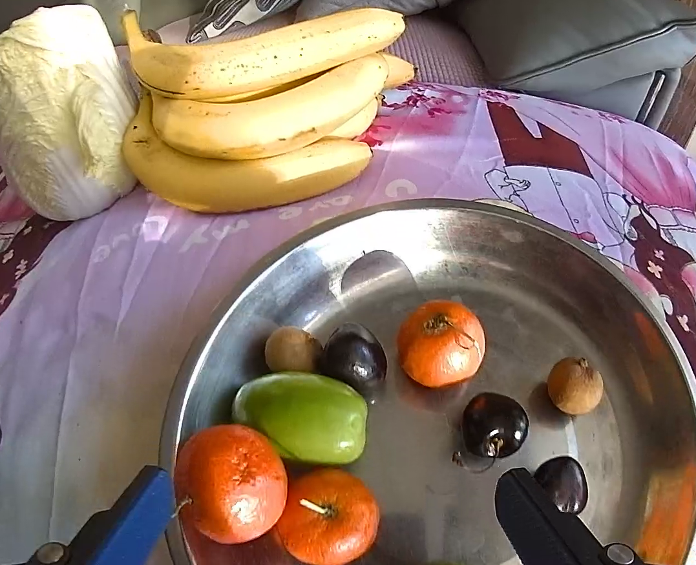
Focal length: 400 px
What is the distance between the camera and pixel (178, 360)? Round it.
18 cm
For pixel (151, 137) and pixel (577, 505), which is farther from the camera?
pixel (151, 137)
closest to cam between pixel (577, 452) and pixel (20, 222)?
pixel (577, 452)
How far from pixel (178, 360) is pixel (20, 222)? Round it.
26 cm
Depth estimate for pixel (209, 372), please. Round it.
15 cm
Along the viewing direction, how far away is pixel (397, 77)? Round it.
28 cm
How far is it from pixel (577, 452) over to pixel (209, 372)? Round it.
17 cm
